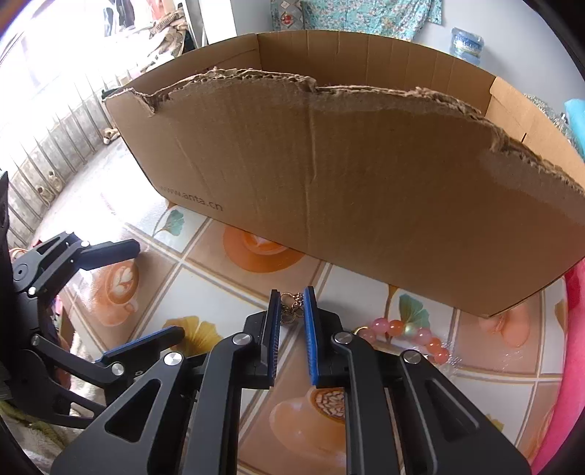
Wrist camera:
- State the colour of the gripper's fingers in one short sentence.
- The gripper's fingers are black.
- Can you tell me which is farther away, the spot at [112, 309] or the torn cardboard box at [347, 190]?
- the spot at [112, 309]
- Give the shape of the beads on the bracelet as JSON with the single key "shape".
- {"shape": "round"}
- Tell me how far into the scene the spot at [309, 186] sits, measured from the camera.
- 9.0 centimetres
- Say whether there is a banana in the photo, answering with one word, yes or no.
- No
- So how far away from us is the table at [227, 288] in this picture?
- 13.8 centimetres
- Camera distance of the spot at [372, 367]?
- 6.2 centimetres
